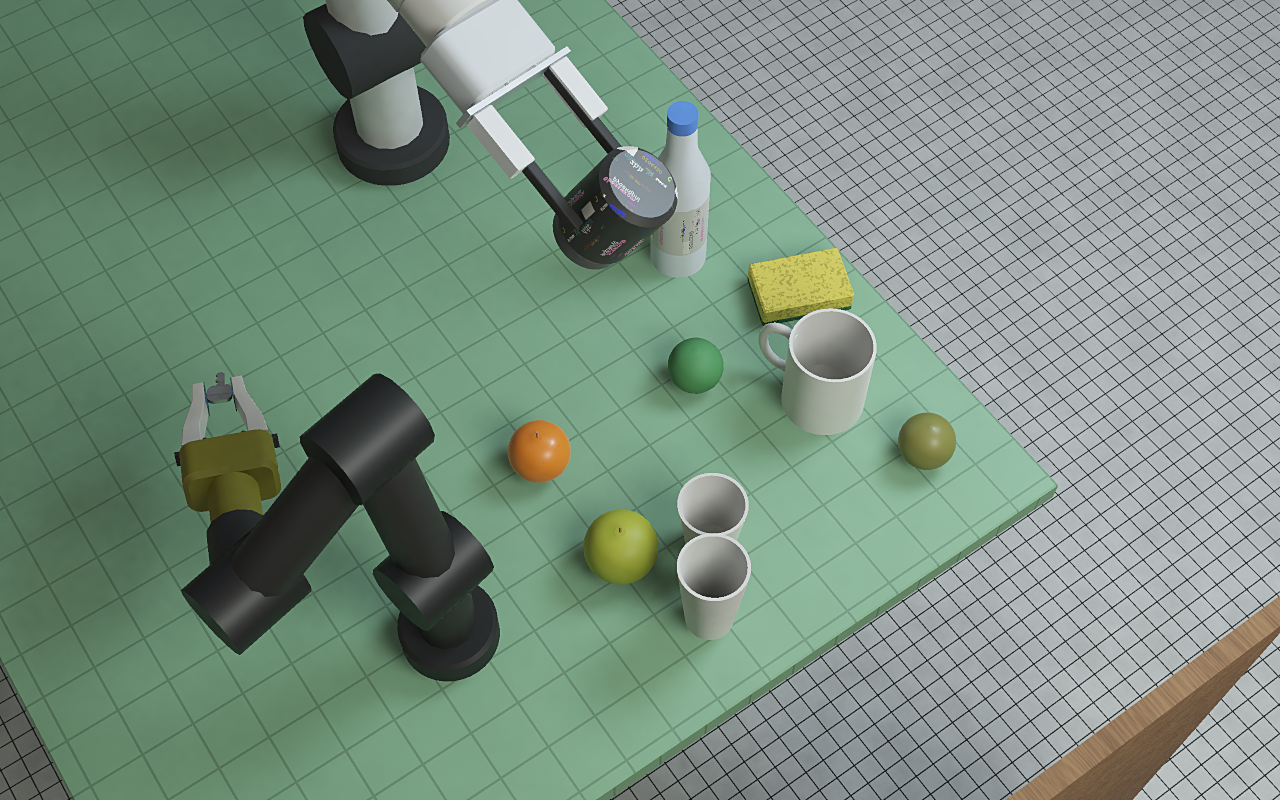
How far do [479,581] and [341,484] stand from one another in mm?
197

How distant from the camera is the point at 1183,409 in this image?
7.909 ft

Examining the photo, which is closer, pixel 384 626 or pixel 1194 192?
pixel 384 626

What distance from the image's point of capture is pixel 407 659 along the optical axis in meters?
1.495

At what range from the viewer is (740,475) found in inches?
63.12

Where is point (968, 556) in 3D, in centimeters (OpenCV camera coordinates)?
(46.5, 22.2, 228.9)

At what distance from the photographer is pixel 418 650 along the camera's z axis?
1472 millimetres

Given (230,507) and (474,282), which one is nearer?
(230,507)

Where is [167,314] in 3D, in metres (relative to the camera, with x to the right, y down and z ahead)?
(-0.498, -0.090, 1.702)

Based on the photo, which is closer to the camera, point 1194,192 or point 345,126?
point 345,126

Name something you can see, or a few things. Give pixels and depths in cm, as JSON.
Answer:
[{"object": "mug", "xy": [827, 357], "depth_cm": 165.2}, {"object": "sponge", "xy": [799, 286], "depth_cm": 168.5}]

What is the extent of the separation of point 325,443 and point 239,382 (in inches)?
13.14

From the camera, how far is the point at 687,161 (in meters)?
1.580

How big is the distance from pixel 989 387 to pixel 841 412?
0.902m

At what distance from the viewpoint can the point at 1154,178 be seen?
2632 millimetres

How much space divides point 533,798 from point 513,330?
0.498m

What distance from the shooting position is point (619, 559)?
149.4cm

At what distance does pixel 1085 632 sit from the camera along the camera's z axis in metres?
2.230
